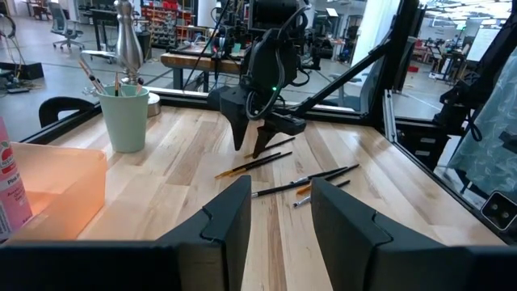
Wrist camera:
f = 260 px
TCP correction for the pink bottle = 0.26 m left, 0.09 m down
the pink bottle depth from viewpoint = 0.26 m
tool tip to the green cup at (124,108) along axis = 0.33 m
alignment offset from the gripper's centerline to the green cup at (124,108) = 0.24 m left, 0.03 m down
